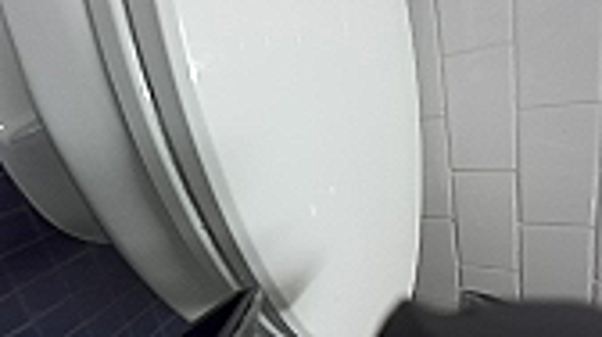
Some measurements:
If I drew a straight line from the spot at <19, 170> to the spot at <593, 198>, how long would it be in cm?
Answer:
73.7
I need to know which is nearer the camera, the spot at <593, 198> or the spot at <180, 173>.
Answer:
spot at <180, 173>
Depth of the spot at <464, 263> from the viewer in cm?
Answer:
51.2
Is the spot at <145, 195> or is the spot at <410, 216> the farther one from the camera?
Answer:
spot at <410, 216>
At what distance from the camera does the spot at <170, 317> appear in cm?
Answer:
63.5
Could you estimate how far the spot at <19, 170> is from the camera in cm?
Answer:
42.2
